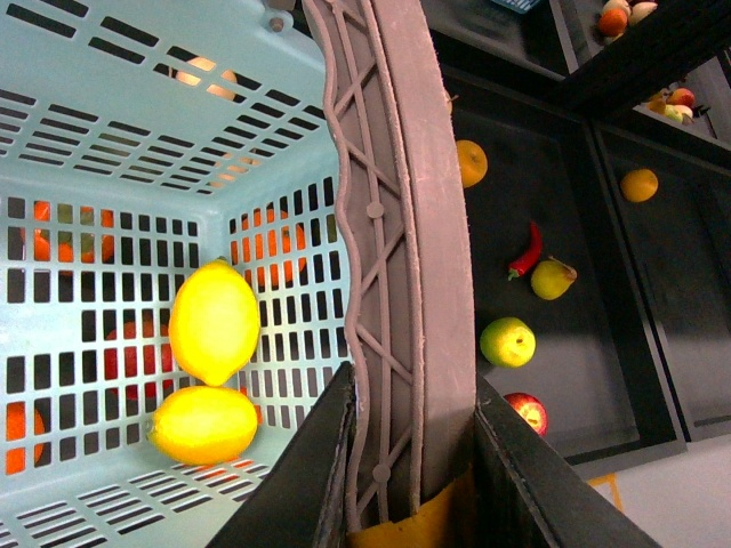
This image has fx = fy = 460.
Someone behind the camera has a finger on the lemon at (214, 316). Should I tell them to slide it left or right to reach the red chilli?
right

To move the view from the lemon over to the red chilli, should the frame pan right or left?
right

With +z pointing forward from the camera, does the red chilli have the lesser z coordinate compared with the lemon?
no

